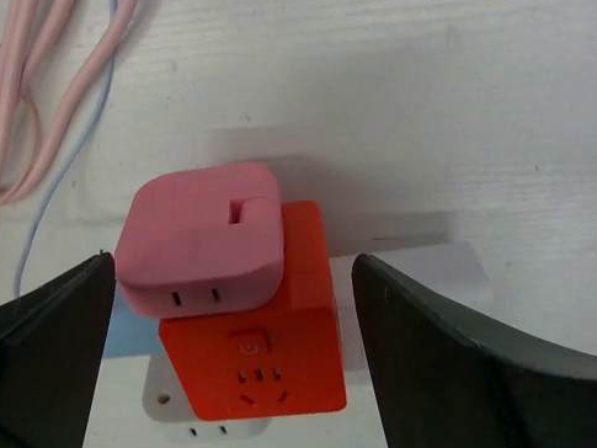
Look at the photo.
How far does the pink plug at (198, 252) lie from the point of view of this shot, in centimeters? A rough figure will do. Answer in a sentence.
The pink plug at (198, 252) lies at roughly 15 centimeters from the camera.
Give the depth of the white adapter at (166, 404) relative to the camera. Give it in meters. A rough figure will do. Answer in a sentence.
Relative to the camera, the white adapter at (166, 404) sits at a depth of 0.20 meters.
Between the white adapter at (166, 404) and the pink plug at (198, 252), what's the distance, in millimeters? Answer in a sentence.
The estimated distance from the pink plug at (198, 252) to the white adapter at (166, 404) is 84 millimeters.
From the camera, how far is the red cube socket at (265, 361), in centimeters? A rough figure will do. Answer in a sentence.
In this image, the depth of the red cube socket at (265, 361) is roughly 16 centimeters.
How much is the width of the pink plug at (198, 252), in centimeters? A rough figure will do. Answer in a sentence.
A gripper closing on the pink plug at (198, 252) needs an opening of about 6 centimeters.
